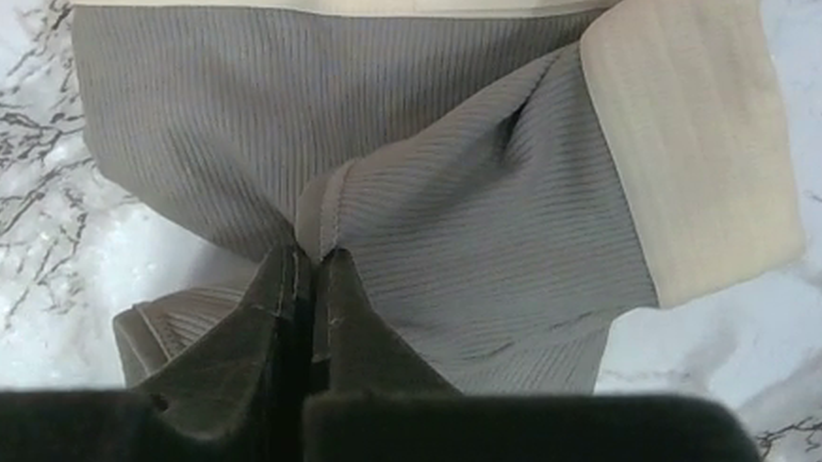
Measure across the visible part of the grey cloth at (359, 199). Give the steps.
Actual span ≈ 12.1 cm
Edge pixels: (140, 197), (624, 202)
Span in pixels = √((624 − 140)² + (202 − 197)²) = 484 px
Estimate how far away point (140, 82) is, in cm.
18.5
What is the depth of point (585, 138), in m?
0.170
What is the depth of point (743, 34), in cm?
16.3
